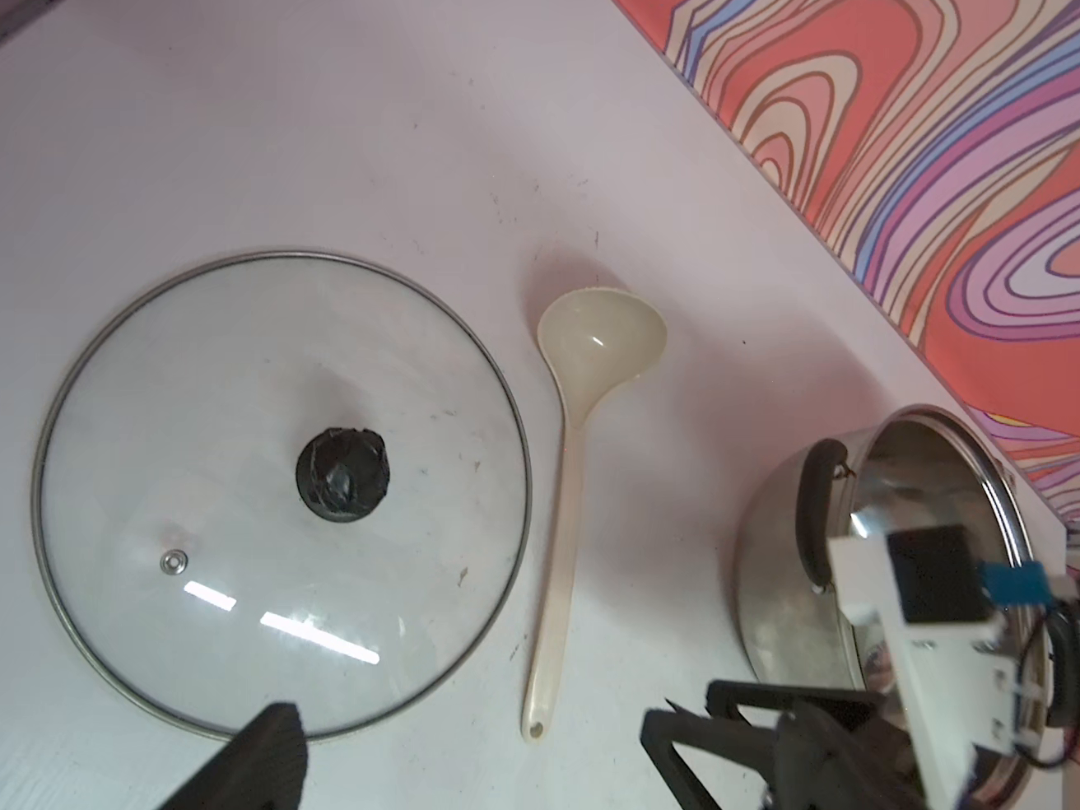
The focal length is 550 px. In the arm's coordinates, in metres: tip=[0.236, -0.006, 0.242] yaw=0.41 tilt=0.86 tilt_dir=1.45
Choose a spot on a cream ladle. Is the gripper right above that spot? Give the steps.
Cream ladle: pixel (562, 497)
Spot straight below the gripper: (321, 628)
Error right in the image ~ 0.147 m
Error up in the image ~ 0.072 m
Image right, in the arm's axes = (cos(yaw), sin(yaw)) = (cos(0.41), sin(0.41)) = (0.917, 0.399)
Image up, in the arm's axes = (-sin(yaw), cos(yaw)) = (-0.399, 0.917)
Move = error right * image right + error up * image up = 0.147 * (0.917, 0.399) + 0.072 * (-0.399, 0.917) = (0.106, 0.125) m
Goal = tip + move = (0.236, -0.006) + (0.106, 0.125) = (0.342, 0.119) m
Distance to move = sqrt(0.106**2 + 0.125**2) = 0.164 m
Lined up (within 0.02 m)? 0.164 >= 0.02, so no
